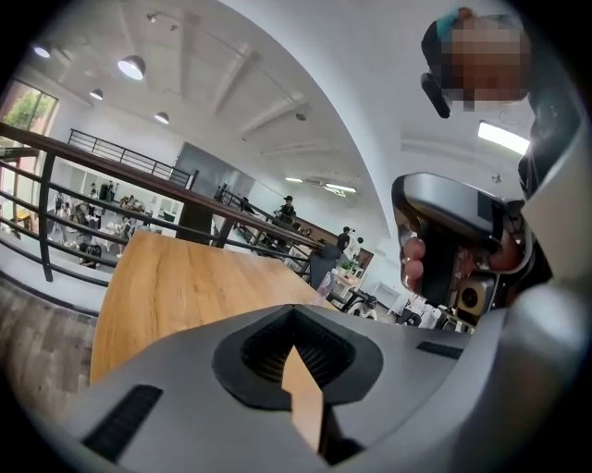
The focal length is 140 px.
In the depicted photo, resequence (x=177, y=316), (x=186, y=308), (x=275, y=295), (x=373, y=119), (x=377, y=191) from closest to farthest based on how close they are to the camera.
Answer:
(x=177, y=316), (x=186, y=308), (x=275, y=295), (x=373, y=119), (x=377, y=191)

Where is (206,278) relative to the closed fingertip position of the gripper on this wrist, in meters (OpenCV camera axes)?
(-0.338, 0.105, 0.357)

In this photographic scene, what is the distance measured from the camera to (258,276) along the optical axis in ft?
2.281

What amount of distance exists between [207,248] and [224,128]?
595.6 cm

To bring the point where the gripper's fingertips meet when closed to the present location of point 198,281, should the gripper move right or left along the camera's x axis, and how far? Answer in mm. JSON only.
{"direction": "left", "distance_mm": 346}

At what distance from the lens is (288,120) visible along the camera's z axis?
110.60 inches

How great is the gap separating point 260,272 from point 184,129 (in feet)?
19.983

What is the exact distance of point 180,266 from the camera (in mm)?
434

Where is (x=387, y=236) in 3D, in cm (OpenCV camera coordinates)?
(294.2, 0.6, 393.3)

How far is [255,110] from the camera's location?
9.836ft

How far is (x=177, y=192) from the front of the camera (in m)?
0.588

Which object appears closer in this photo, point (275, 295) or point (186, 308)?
point (186, 308)

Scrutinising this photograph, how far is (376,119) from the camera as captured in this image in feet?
4.178

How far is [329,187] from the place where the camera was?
4449mm

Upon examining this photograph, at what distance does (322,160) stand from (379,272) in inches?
152.55

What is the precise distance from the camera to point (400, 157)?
208.8cm

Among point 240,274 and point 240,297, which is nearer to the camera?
point 240,297

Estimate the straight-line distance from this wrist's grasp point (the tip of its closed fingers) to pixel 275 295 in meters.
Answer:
0.552

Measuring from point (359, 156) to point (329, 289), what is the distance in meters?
1.429

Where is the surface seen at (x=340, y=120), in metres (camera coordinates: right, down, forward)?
(0.403, -1.001, 0.959)

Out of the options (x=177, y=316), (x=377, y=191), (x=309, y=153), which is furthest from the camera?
(x=309, y=153)

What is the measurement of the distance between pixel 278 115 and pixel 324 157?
171.5cm

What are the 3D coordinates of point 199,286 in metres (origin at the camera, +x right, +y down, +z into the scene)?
(-0.321, 0.171, 0.406)

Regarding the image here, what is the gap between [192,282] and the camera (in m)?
0.406

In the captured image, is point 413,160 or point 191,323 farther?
point 413,160

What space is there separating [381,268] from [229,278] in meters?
4.523

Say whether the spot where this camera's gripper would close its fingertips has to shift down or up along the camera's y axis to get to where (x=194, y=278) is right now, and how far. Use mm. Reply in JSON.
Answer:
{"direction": "down", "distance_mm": 96}
